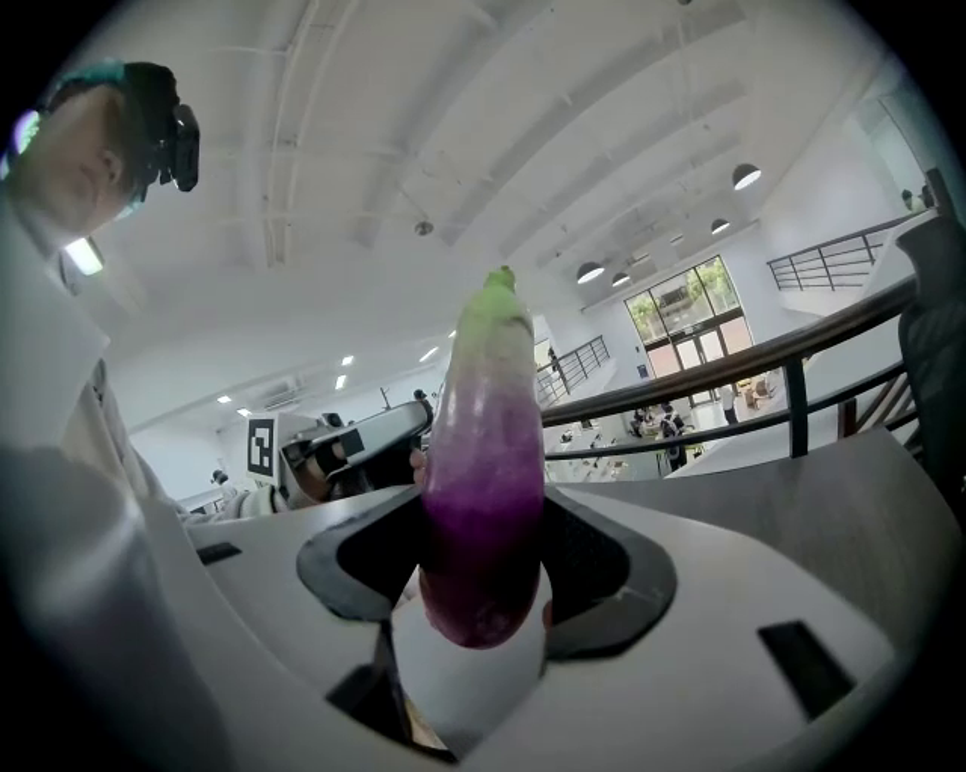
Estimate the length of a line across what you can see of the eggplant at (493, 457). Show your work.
Actual size ≈ 4.7 cm
Edge pixels: (427, 455), (542, 459)
Size in the image = √((542 - 427)² + (459 - 455)²) = 115 px
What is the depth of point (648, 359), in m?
6.106
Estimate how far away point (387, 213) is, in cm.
230.4
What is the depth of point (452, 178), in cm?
234.9
